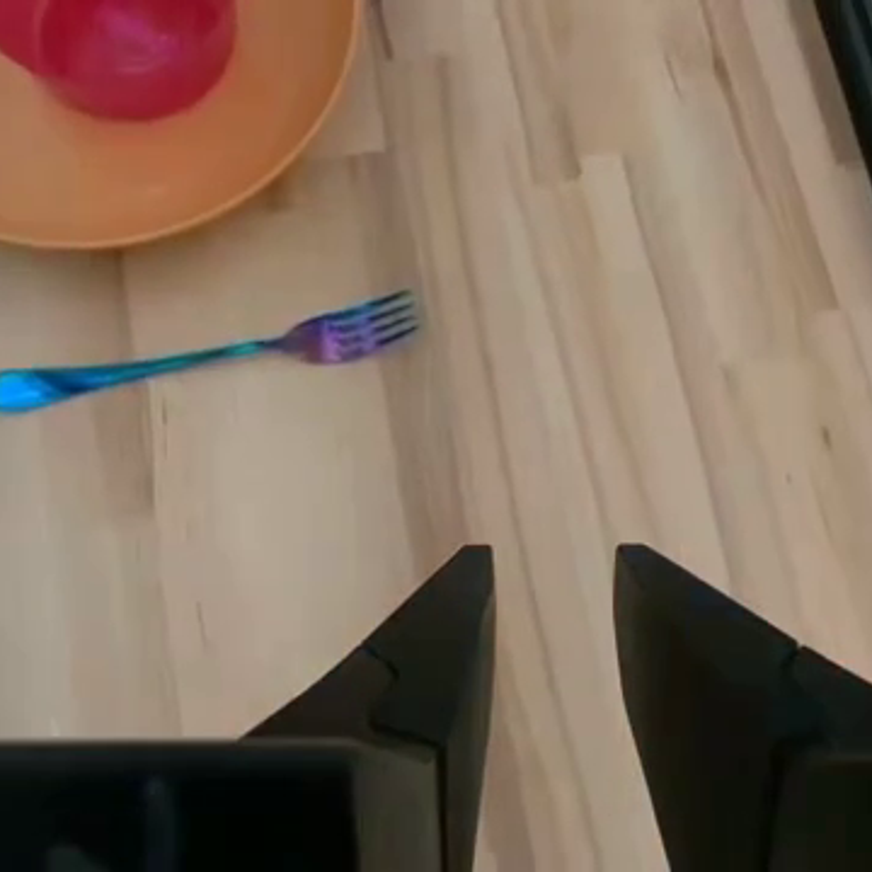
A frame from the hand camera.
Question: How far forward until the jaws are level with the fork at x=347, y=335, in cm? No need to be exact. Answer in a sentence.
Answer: Along the tool axis, the fork at x=347, y=335 sits beyond the tool tip by 27 cm.

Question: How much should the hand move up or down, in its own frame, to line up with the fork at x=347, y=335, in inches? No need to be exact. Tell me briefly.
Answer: Move 1 in down.

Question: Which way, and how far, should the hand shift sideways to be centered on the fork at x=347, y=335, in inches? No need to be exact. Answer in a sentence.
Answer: Relative to the jaws, the side-to-side position of the fork at x=347, y=335 is 3 in to the left.

